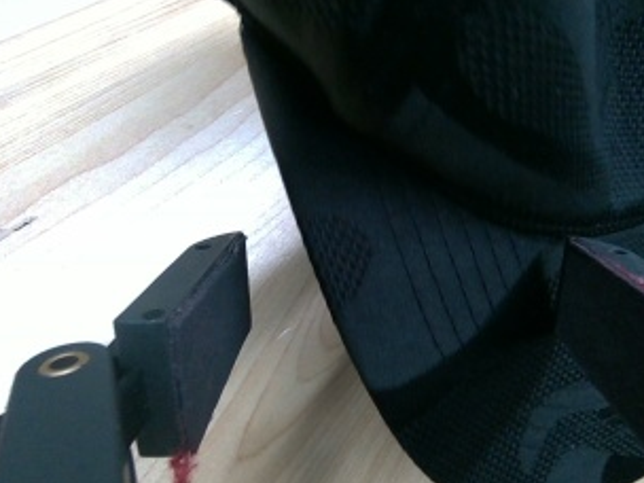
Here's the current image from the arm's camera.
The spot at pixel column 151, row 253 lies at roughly 17.4 cm from the camera.
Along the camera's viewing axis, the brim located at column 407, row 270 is 11.0 cm out.
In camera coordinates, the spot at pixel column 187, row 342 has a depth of 7.0 cm.
